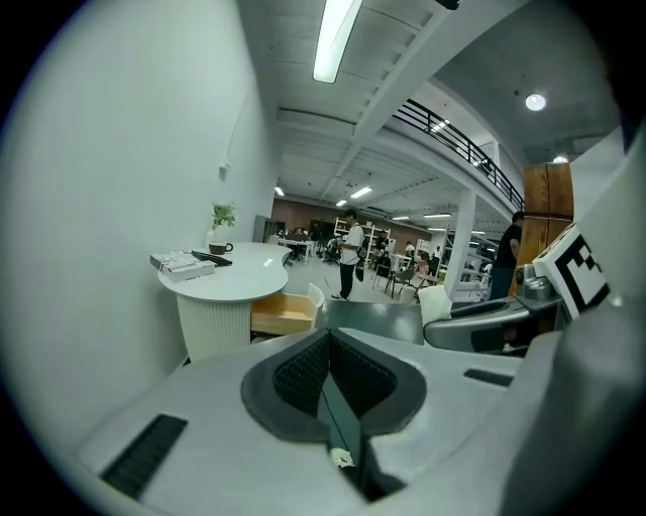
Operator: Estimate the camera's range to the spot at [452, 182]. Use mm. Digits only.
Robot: 2219
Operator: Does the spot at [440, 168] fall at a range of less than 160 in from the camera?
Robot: yes
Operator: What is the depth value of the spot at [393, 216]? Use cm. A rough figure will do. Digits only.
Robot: 496
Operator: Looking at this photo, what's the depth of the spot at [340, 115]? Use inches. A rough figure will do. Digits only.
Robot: 64
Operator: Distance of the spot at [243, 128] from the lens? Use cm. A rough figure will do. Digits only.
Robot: 94
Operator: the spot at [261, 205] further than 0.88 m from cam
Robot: yes
